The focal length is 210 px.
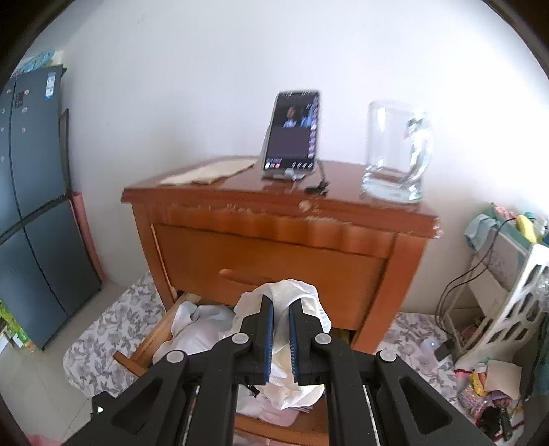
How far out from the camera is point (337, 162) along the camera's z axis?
0.540 m

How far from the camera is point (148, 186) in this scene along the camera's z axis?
280 mm

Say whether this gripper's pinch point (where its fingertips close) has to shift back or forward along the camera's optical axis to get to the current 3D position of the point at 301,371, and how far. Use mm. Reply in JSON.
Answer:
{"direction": "back", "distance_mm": 67}

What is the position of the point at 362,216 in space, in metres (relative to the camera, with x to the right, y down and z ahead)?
(0.088, -0.025, 0.206)

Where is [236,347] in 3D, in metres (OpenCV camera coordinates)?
(-0.016, 0.040, 0.071)

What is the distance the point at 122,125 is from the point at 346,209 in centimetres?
106.8

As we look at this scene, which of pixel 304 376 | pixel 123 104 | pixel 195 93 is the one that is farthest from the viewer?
pixel 123 104

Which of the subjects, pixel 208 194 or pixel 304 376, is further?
pixel 208 194

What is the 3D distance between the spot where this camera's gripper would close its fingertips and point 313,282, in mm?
175

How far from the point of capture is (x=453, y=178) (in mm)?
449

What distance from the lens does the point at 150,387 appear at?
0.152 ft

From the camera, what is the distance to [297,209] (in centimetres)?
22.2

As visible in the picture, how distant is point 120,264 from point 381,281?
5.159ft

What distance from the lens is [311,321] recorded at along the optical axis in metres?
0.091

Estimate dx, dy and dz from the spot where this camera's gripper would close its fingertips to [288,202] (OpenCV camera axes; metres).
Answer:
(0.010, -0.078, 0.094)

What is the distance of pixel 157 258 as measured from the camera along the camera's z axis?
0.367 metres

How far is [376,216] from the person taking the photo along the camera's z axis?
0.202 metres

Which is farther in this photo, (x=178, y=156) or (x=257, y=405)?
(x=178, y=156)

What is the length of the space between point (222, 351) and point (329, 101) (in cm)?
61.6

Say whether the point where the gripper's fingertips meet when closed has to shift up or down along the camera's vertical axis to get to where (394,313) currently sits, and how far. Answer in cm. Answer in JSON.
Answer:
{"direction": "down", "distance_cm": 7.4}

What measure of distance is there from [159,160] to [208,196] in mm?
675

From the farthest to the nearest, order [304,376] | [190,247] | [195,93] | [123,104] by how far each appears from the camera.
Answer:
[123,104]
[195,93]
[190,247]
[304,376]

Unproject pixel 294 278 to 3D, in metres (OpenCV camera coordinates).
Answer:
(0.024, 0.053, 0.301)

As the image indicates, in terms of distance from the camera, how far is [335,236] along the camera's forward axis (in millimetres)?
249

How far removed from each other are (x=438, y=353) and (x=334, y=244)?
0.567 metres

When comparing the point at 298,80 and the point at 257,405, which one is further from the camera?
the point at 298,80

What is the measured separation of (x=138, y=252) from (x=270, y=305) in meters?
1.247
